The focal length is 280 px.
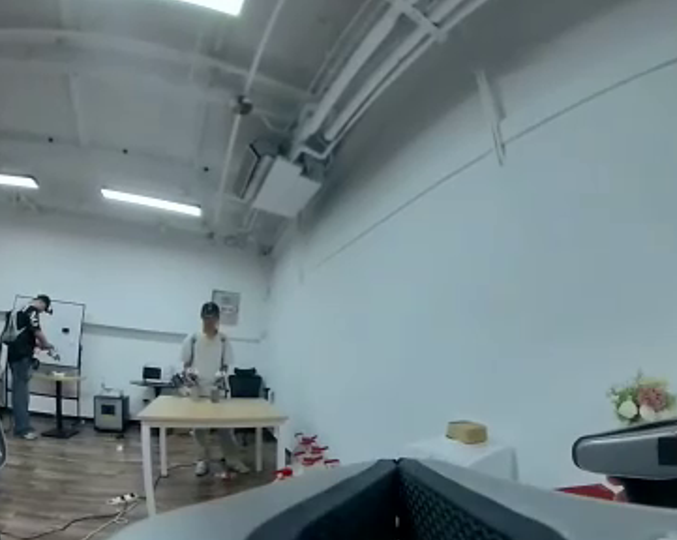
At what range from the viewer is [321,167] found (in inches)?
117.42

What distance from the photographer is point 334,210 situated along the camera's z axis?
9.793 feet

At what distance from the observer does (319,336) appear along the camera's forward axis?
273.7cm

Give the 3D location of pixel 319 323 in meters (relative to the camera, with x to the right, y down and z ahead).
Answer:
(-0.193, 0.524, 2.793)

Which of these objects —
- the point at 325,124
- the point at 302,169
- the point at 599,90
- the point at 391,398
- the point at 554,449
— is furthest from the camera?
the point at 302,169

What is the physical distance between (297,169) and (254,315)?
3124 millimetres

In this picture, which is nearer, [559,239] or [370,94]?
[559,239]

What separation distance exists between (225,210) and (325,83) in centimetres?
272.2

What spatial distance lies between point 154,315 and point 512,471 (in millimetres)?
5032

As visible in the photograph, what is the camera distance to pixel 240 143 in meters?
3.278

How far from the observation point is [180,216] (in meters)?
4.605

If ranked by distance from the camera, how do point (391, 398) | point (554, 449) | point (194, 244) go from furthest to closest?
point (194, 244)
point (391, 398)
point (554, 449)

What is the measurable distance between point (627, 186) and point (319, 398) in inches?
104.47

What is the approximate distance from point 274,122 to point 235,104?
0.760 meters

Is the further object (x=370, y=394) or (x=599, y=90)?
(x=370, y=394)

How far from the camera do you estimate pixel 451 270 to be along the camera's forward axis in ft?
4.474

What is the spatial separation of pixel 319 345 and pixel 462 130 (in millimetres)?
2159

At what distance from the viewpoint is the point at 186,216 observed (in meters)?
4.625

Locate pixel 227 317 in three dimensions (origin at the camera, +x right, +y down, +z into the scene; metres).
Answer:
(-1.931, 0.787, 4.855)

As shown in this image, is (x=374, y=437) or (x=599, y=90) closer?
(x=599, y=90)

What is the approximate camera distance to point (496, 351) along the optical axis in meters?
1.020

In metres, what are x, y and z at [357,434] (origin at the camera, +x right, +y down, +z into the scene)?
(0.103, 1.176, 1.831)

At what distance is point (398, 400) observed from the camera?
59.48 inches
